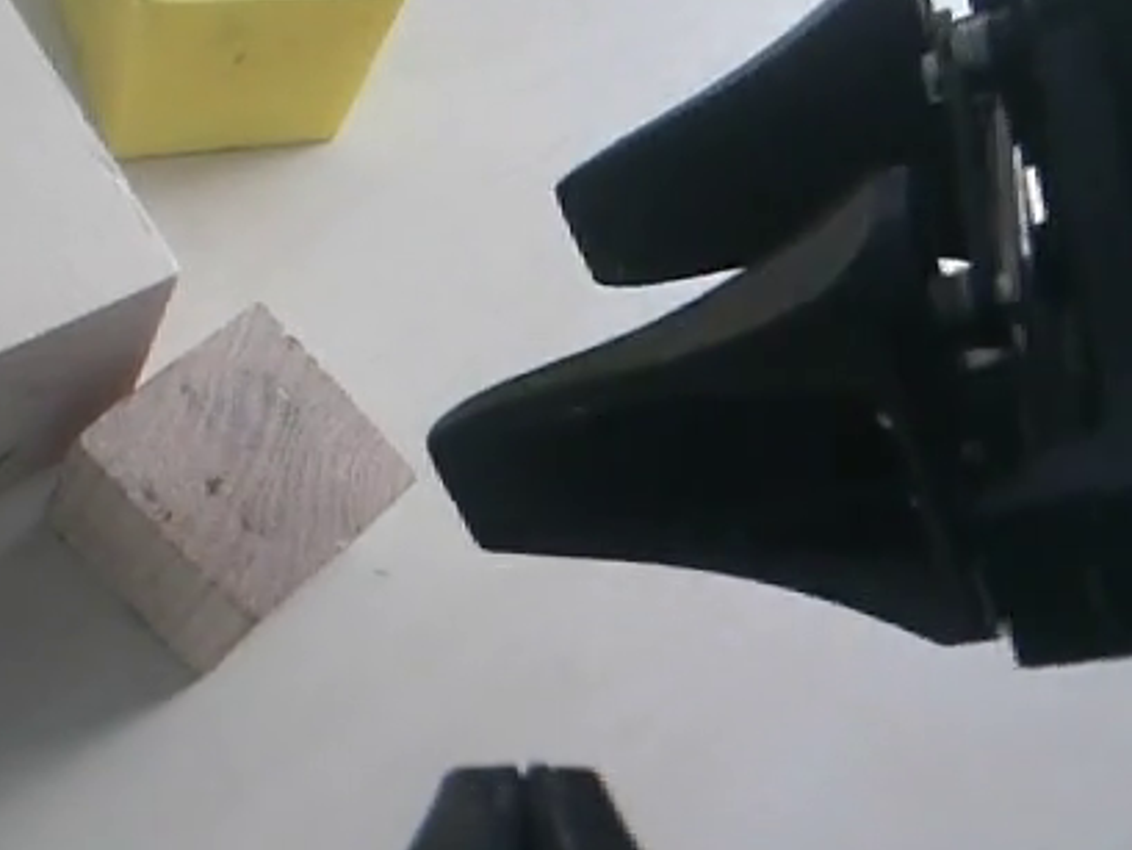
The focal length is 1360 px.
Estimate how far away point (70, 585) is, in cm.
29.6
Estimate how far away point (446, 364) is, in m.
0.35
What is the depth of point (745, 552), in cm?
16.6
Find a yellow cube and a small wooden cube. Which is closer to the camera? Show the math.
Yellow cube: pixel (228, 26), depth: about 29.5 cm
Small wooden cube: pixel (239, 469), depth: about 26.5 cm
Compare the depths: 26.5 < 29.5
Answer: small wooden cube
